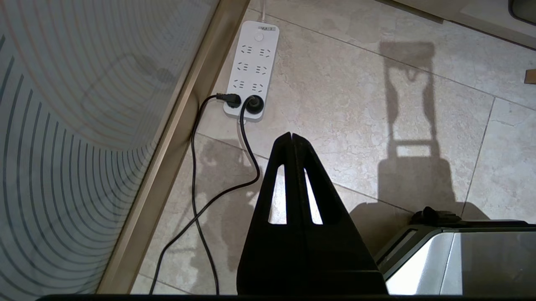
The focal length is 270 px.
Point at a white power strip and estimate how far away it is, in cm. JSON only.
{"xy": [259, 34], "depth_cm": 61.3}
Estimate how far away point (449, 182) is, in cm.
61.2
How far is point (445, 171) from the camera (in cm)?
61.5
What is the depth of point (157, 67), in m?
0.408
